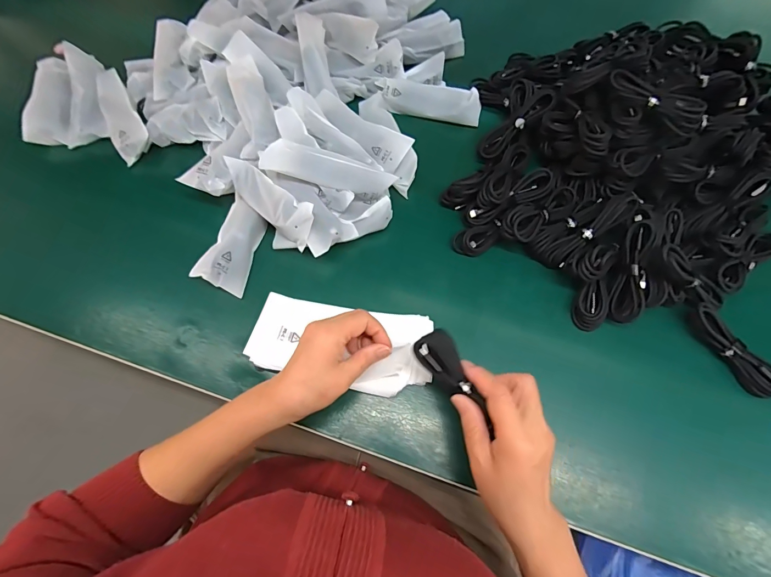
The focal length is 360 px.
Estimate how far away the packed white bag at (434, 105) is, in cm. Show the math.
Endpoints: (382, 96), (480, 108)
Real size ≈ 14.1 cm
Size in the image = √((480 - 382)² + (108 - 96)²) = 99 px
Distance from the camera = focal length × real size / size in the image = 360 × 14.1 / 99 = 51.3 cm
